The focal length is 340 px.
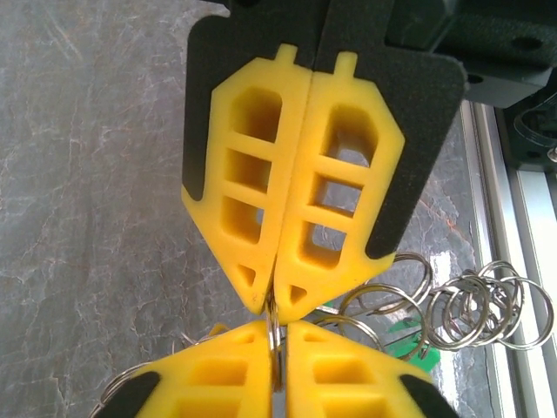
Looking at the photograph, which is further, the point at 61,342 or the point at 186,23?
the point at 186,23

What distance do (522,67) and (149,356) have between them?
250 millimetres

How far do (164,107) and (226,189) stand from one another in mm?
302

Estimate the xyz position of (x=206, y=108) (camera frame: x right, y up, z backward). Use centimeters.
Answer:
(-1.4, 2.1, -7.1)

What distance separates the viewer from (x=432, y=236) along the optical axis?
0.857ft

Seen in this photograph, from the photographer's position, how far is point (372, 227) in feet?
0.226

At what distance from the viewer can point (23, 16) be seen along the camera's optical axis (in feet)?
1.432

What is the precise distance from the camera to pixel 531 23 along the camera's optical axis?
0.071m

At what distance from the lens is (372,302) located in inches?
9.46

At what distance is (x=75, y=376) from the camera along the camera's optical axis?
230 millimetres

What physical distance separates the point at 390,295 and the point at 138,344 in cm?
18.0

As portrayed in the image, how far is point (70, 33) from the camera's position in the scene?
0.414m

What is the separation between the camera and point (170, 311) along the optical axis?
247 millimetres

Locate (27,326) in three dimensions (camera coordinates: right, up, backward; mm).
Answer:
(-181, -86, -248)

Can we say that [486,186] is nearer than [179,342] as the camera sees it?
No

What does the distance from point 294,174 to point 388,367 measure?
0.042 m

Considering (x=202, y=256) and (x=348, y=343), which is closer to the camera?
(x=348, y=343)

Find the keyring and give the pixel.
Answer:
(477, 306)
